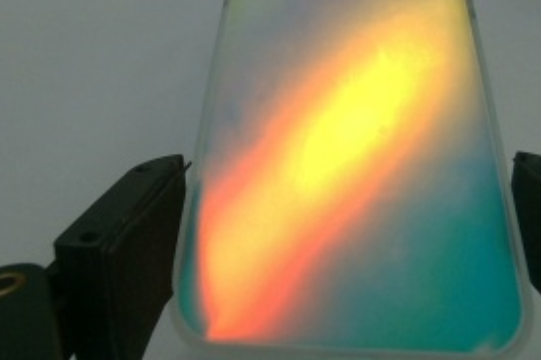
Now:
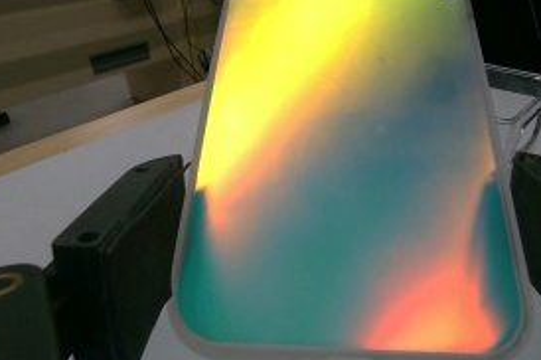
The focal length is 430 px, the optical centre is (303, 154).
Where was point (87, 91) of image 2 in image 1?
out of view
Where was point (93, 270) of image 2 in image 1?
on the gripper
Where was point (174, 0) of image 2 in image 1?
out of view
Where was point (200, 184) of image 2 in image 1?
moved
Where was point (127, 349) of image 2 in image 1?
on the gripper
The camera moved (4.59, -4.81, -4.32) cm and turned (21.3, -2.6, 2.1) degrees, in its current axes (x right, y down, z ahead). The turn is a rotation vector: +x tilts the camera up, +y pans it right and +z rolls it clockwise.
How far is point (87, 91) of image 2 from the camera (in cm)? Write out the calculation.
In image 1: out of view, so can't triangulate
Depth ~ 218.9 cm
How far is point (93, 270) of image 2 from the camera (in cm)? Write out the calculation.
In image 1: it moves with the camera, so can't triangulate
Depth ~ 6.4 cm
